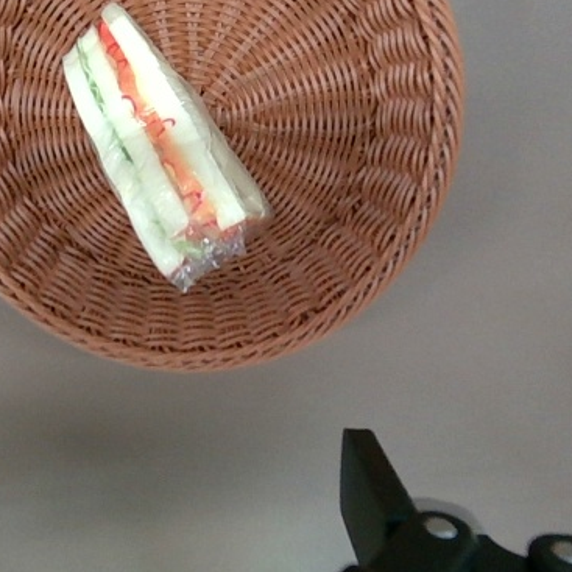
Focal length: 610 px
If you read the photo like a line of Hebrew text, does the sandwich come before or after the middle? Return JSON.
Answer:
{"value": "after"}
Would the sandwich be right of centre in a horizontally flipped copy of this image? Return JSON.
Answer:
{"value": "yes"}
